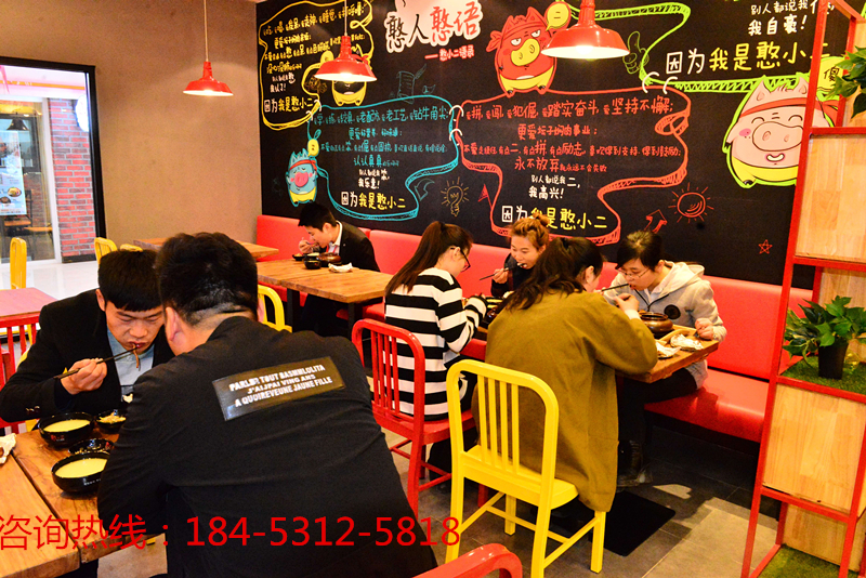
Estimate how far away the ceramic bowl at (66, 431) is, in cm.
158.9
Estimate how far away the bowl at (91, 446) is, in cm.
147.1
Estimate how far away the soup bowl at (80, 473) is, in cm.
137.1
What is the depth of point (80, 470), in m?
1.345
